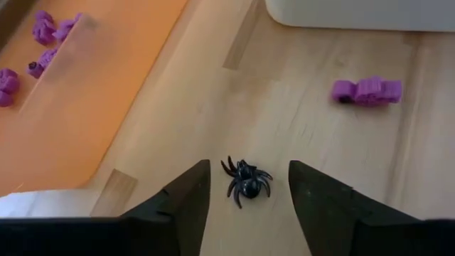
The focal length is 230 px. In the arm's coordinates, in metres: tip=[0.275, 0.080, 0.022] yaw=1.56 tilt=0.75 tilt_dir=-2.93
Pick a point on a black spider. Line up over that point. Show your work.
Black spider: at (249, 181)
Spot straight below the gripper: (256, 179)
Gap right in the picture ≈ -0.004 m
Gap up in the picture ≈ -0.001 m
Picture right, in the arm's axes = (cos(yaw), sin(yaw)) = (cos(1.56), sin(1.56)) = (0.011, 1.000)
Picture up, in the arm's axes = (-sin(yaw), cos(yaw)) = (-1.000, 0.011)
Move = gap right * picture right + gap up * picture up = -0.004 * (0.011, 1.000) + (-0.001) * (-1.000, 0.011) = (0.001, -0.004) m
New position = tip + move = (0.275, 0.080) + (0.001, -0.004) = (0.276, 0.076) m
Length of the move = sqrt(0.001^2 + (-0.004)^2) = 0.004 m
Lined up already (within 0.02 m)? 0.004 < 0.02, so yes
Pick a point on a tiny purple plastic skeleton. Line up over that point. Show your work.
Tiny purple plastic skeleton: at (375, 92)
Spot straight below the gripper: (256, 179)
Gap right in the picture ≈ 0.068 m
Gap up in the picture ≈ 0.042 m
Picture right, in the arm's axes = (cos(yaw), sin(yaw)) = (cos(1.56), sin(1.56)) = (0.011, 1.000)
Picture up, in the arm's axes = (-sin(yaw), cos(yaw)) = (-1.000, 0.011)
Move = gap right * picture right + gap up * picture up = 0.068 * (0.011, 1.000) + 0.042 * (-1.000, 0.011) = (-0.041, 0.068) m
New position = tip + move = (0.275, 0.080) + (-0.041, 0.068) = (0.234, 0.148) m
Length of the move = sqrt((-0.041)^2 + 0.068^2) = 0.079 m
Lined up already (within 0.02 m)? 0.079 >= 0.02, so no
